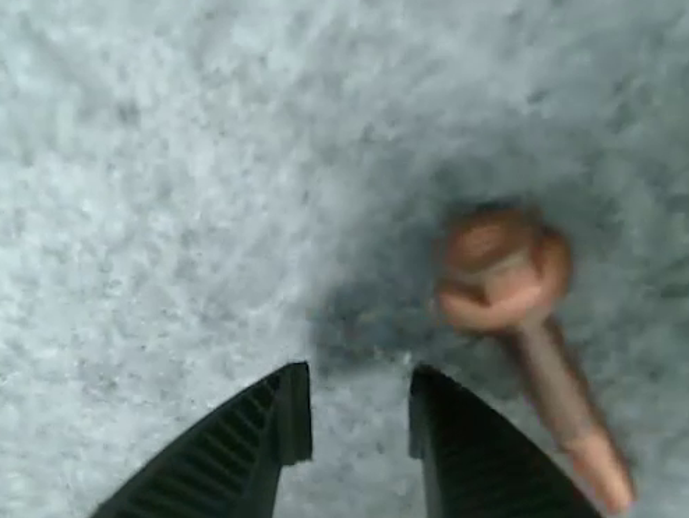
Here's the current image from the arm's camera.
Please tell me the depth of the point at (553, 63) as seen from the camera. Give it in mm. Roughly 83 millimeters
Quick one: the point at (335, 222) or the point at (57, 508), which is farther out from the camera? The point at (57, 508)
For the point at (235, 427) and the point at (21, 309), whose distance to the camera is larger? The point at (21, 309)
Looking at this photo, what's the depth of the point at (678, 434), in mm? Roughly 121 millimeters
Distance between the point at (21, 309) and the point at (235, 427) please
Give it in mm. Roughly 54 millimeters
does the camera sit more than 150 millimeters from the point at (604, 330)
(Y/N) N
